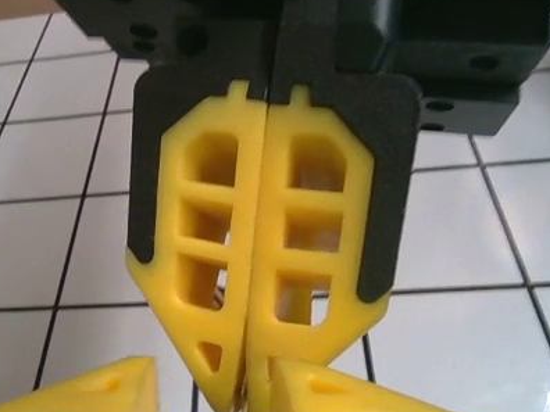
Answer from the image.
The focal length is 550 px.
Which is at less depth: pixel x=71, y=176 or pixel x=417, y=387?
Pixel x=417, y=387.
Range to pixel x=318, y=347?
4.1 inches.
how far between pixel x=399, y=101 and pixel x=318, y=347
1.8 inches.
